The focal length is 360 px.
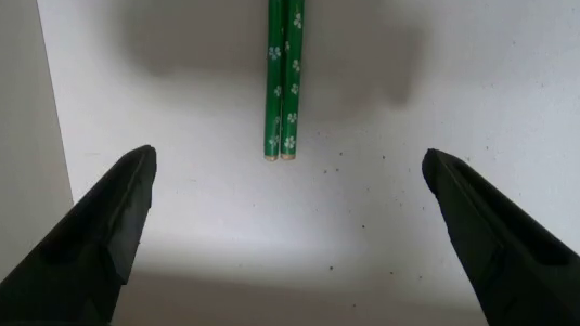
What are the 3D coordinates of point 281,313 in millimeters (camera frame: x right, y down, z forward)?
(-5, 89, 209)

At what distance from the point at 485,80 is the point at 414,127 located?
33 mm

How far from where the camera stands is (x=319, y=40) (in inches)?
6.05

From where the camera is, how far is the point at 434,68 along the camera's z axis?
15.6 cm

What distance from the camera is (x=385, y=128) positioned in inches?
6.55

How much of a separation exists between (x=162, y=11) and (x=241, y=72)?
0.04 meters

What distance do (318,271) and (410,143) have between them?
0.276 ft

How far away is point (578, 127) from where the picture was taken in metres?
0.16

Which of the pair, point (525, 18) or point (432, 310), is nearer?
point (525, 18)

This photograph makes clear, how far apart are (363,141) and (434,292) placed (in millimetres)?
96

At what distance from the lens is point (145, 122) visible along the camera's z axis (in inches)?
6.70

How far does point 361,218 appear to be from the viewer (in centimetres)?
18.3

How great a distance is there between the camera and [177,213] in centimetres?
18.7

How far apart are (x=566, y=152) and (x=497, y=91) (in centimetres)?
4.4

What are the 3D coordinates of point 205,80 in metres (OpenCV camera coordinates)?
(-0.039, -0.038, 0.161)

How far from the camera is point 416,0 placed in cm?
14.7

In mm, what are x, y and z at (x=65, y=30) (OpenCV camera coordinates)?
(-102, -60, 156)

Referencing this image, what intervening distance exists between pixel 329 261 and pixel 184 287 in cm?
8.6

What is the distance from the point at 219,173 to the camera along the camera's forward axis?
0.18m
